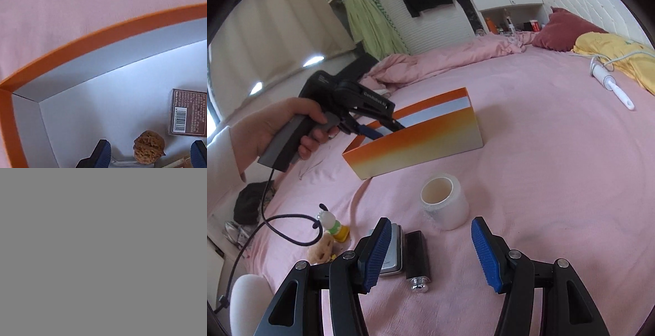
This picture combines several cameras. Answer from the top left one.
Input: How far apart are point x=151, y=10 and the brown card pack at x=199, y=113 in real space, point to point? In cm, please. Roughly is fine. Reply in plain English.
Output: The straight-line distance between point x=151, y=10 and the brown card pack at x=199, y=113 is 12 cm.
Input: Give me the direct distance from the orange box at x=4, y=114 to point x=102, y=116. In cm, please. Roughly is fine. Reply in plain English.
Output: The actual distance between the orange box at x=4, y=114 and point x=102, y=116 is close to 9 cm.
Input: closer one? the orange box at x=4, y=114 / point x=151, y=10
Reply in plain English.
Output: From the camera's viewpoint, the closer of the orange box at x=4, y=114 and point x=151, y=10 is the orange box at x=4, y=114.
Input: Quick one: depth of point x=158, y=146? In cm, please. Roughly is fine. Reply in plain English.
Output: The camera sees point x=158, y=146 at a depth of 12 cm.
Input: How much more distant from the viewpoint is point x=102, y=116 than the brown card pack at x=199, y=113? In cm, please. Roughly is fine. Reply in plain English.
Output: Seen from the camera, point x=102, y=116 lies further off than the brown card pack at x=199, y=113 by about 3 cm.
Input: Which object has the greater depth, point x=90, y=83 or the walnut at x=149, y=148? Reply in plain English.
Output: Of point x=90, y=83 and the walnut at x=149, y=148, the more distant from the viewpoint is point x=90, y=83.
